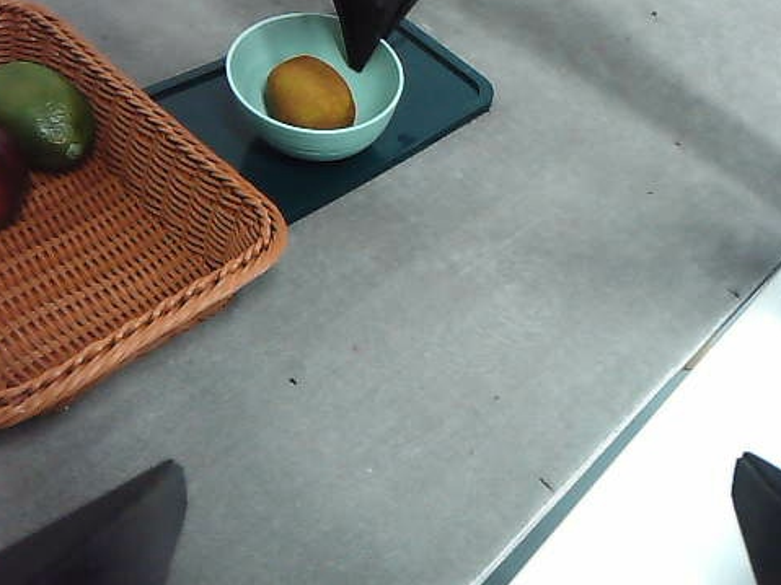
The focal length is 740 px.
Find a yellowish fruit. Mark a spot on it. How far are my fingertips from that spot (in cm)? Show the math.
Where the fingertips would meet: pixel (468, 476), depth ≈ 12.3 cm
Yellowish fruit: pixel (308, 93), depth ≈ 51.4 cm
Forward = object depth - fingertip depth = 51.4 - 12.3 = 39.1 cm
Right of the fingertips ≈ -10.7 cm
Down from the fingertips ≈ -17.2 cm
Straight-line distance = sqrt(forward^2 + right^2 + down^2) = sqrt(39.1^2 + (-10.7)^2 + (-17.2)^2) = 44.0 cm
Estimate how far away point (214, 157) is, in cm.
44.4
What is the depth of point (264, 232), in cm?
41.4
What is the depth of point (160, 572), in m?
0.113
